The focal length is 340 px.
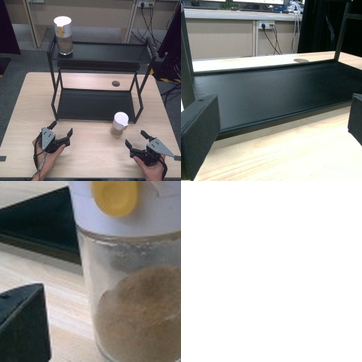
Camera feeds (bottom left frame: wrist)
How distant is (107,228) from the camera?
159 millimetres

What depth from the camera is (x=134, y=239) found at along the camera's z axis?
15.7 cm

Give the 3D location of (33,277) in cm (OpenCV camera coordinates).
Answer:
(-5.0, 0.6, 33.3)

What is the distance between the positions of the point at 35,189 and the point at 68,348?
0.470 metres

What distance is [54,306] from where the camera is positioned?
0.947 ft

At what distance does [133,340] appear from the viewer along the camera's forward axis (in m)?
0.186

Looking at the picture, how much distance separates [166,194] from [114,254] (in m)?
0.038

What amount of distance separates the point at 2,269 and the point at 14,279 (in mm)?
28

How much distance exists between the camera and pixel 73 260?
0.346 meters

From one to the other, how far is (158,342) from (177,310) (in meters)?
0.021

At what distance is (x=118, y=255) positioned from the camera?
0.539 feet

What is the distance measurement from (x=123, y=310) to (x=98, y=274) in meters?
0.023

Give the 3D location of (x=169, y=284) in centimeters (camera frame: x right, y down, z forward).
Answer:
(3.9, 0.6, 16.9)

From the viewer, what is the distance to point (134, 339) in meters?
0.185

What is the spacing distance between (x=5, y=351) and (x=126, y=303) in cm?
10.4

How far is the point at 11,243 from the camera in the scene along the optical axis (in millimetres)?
416

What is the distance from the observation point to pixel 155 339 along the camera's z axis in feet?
0.600

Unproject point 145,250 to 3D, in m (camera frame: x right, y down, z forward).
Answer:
(0.026, -0.010, 0.159)
